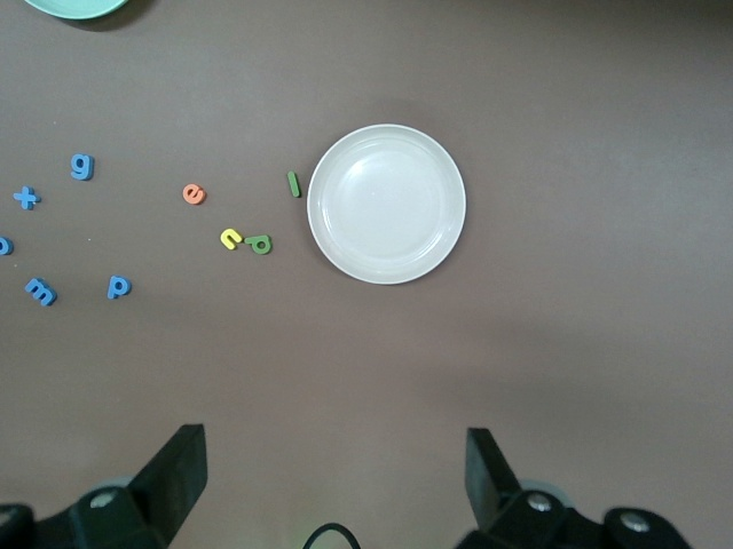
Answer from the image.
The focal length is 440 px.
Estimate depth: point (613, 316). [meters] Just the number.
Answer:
0.590
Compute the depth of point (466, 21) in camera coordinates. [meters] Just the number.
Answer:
0.533
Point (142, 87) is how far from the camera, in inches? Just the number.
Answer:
22.0
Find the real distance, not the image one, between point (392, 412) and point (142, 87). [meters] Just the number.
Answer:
0.543
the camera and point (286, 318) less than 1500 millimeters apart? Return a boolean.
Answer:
true
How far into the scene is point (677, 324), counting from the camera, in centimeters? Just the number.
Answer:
58.9
